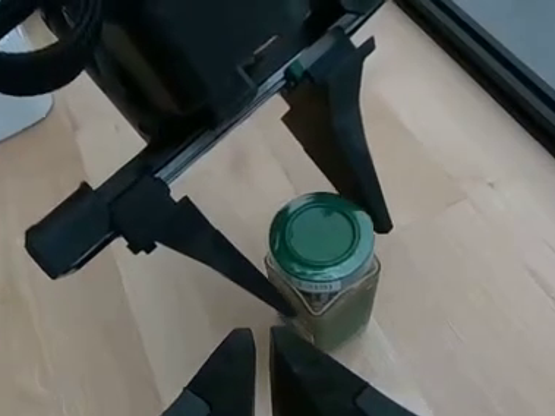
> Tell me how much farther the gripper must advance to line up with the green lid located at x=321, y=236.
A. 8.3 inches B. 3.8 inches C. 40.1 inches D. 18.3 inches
B. 3.8 inches
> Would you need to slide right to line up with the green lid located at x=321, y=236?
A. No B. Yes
B. Yes
